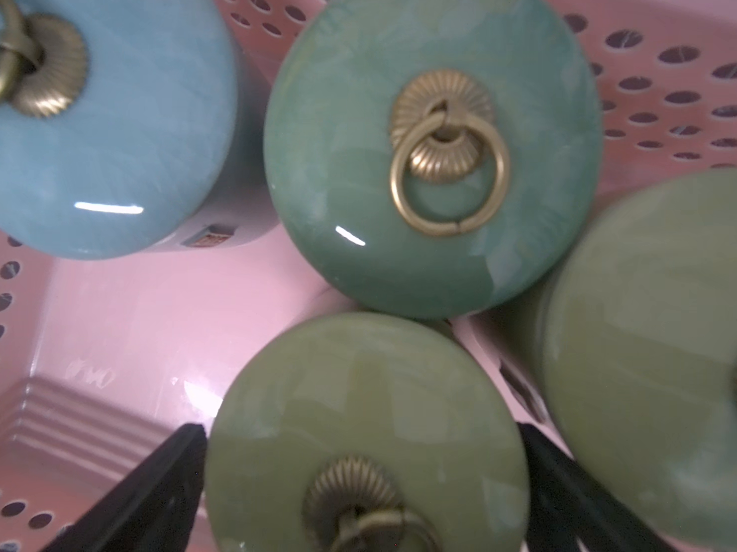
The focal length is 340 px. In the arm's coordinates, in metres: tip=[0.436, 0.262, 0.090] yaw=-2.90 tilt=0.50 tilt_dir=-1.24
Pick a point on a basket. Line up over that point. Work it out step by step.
Basket: at (52, 362)
Where the gripper would land: (356, 440)
Gap right in the image ≈ -0.167 m
Gap up in the image ≈ -0.004 m
Image right, in the arm's axes = (cos(yaw), sin(yaw)) = (cos(-2.90), sin(-2.90)) = (-0.971, -0.239)
Image up, in the arm's axes = (-sin(yaw), cos(yaw)) = (0.239, -0.971)
Move = gap right · image right + gap up · image up = -0.167 · (-0.971, -0.239) + (-0.004) · (0.239, -0.971) = (0.161, 0.044) m
Goal = tip + move = (0.436, 0.262) + (0.161, 0.044) = (0.597, 0.306) m
Distance to move = √(0.161² + 0.044²) = 0.167 m
Lined up before moving (within 0.02 m)? 0.167 ≥ 0.02, so no
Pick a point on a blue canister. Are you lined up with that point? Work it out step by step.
Blue canister: at (115, 163)
Where the gripper would land: (356, 440)
Gap right in the image ≈ -0.055 m
Gap up in the image ≈ 0.068 m
Image right, in the arm's axes = (cos(yaw), sin(yaw)) = (cos(-2.90), sin(-2.90)) = (-0.971, -0.239)
Image up, in the arm's axes = (-sin(yaw), cos(yaw)) = (0.239, -0.971)
Move = gap right · image right + gap up · image up = -0.055 · (-0.971, -0.239) + 0.068 · (0.239, -0.971) = (0.070, -0.053) m
Goal = tip + move = (0.436, 0.262) + (0.070, -0.053) = (0.506, 0.209) m
Distance to move = √(0.070² + (-0.053)²) = 0.088 m
Lined up (within 0.02 m)? 0.088 ≥ 0.02, so no
